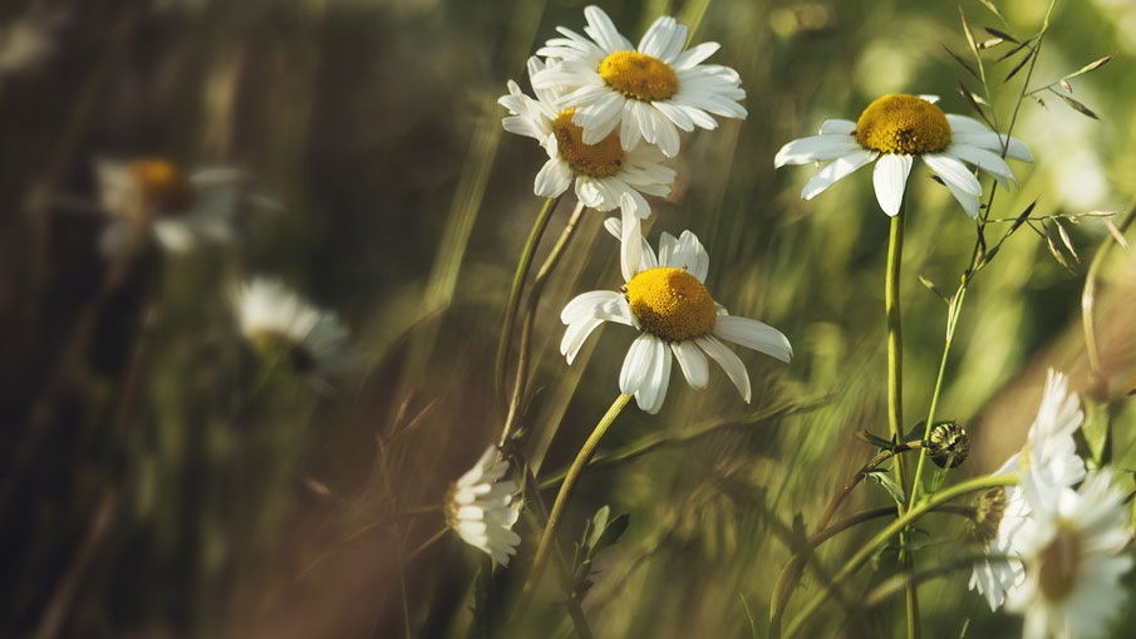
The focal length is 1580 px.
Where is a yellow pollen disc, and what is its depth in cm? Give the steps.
Position in the image: (903, 126)
Edge pixels: (859, 123), (949, 128)
Apparent size = √((949 − 859)² + (128 − 123)²) = 90 px
Real size ≈ 1.5 cm
Depth = focal length × real size ÷ apparent size = 1580 × 1.5 ÷ 90 = 26.3 cm
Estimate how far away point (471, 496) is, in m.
0.252
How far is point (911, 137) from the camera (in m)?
0.261
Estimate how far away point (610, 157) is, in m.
0.267
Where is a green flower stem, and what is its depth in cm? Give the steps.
Position in the image: (530, 320)
Edge pixels: (500, 443), (578, 202)
Apparent size = √((578 − 500)² + (443 − 202)²) = 253 px
Real size ≈ 4.1 cm
Depth = focal length × real size ÷ apparent size = 1580 × 4.1 ÷ 253 = 25.6 cm
